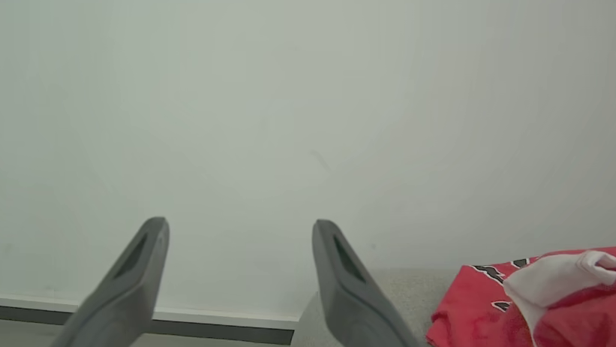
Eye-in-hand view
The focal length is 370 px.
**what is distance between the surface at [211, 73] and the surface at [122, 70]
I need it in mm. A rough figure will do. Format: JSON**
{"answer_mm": 149}

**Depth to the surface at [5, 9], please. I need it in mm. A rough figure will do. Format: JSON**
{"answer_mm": 513}

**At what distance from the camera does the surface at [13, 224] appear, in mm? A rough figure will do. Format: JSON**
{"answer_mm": 628}

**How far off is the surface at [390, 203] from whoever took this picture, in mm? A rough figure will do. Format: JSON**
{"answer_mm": 689}

